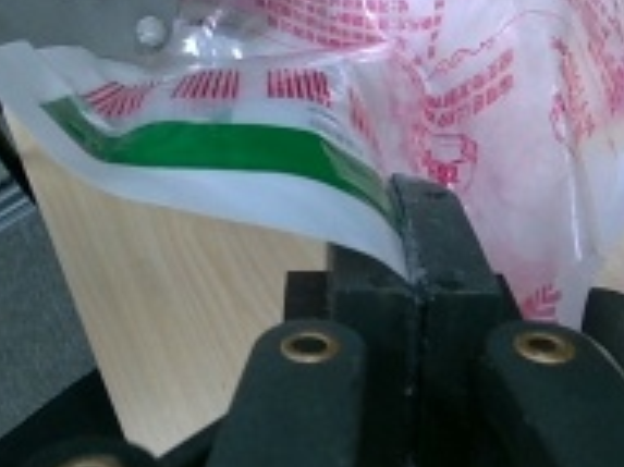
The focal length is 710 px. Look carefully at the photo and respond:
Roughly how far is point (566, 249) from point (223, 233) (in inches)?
8.74

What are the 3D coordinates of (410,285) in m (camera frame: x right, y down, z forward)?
(0.012, 0.006, 0.084)

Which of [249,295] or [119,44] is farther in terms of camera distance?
[249,295]

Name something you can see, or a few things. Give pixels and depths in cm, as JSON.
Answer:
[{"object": "bag", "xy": [452, 8], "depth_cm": 17.0}]

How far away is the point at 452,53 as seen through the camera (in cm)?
16.6

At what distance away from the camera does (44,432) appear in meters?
0.425

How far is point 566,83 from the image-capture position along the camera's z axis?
0.497 ft

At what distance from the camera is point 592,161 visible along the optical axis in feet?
0.500

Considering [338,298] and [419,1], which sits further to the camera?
[419,1]

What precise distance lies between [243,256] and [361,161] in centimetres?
23.2

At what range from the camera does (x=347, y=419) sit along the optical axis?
6.3 centimetres

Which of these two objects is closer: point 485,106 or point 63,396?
point 485,106

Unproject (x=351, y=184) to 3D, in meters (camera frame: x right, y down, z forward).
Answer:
(0.005, -0.007, 0.096)

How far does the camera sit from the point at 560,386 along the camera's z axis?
6.7cm

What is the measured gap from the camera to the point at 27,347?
1.158 m

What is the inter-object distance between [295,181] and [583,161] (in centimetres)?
7.5

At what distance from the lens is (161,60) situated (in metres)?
0.139

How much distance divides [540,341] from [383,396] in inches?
0.77
